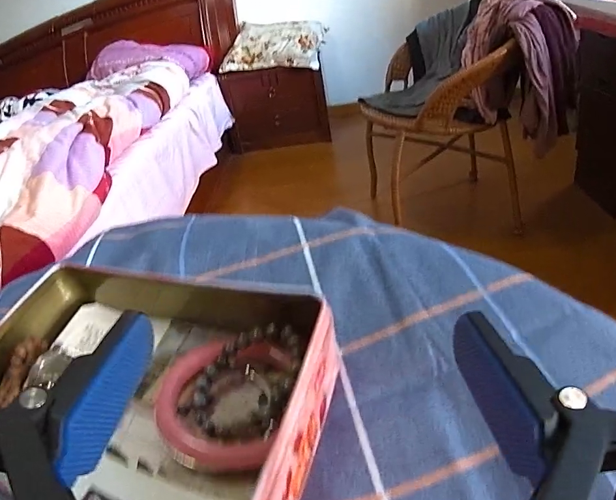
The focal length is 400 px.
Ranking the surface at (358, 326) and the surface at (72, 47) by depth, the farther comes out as the surface at (72, 47).
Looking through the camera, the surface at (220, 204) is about 1.68 meters away.
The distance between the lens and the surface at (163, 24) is 1.84 meters.
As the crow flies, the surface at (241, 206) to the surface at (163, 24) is 1.18 meters.
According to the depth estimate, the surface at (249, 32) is 1.87 meters from the camera.
